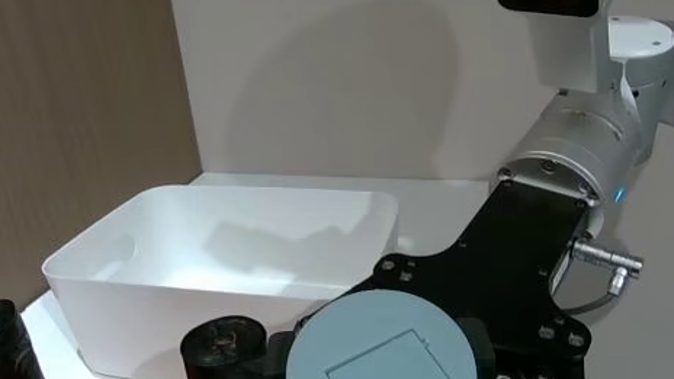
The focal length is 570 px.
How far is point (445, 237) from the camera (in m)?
0.75
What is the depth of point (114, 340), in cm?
50.0
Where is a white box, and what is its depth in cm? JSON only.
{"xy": [185, 256], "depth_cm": 67.0}
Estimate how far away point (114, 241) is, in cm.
59.1
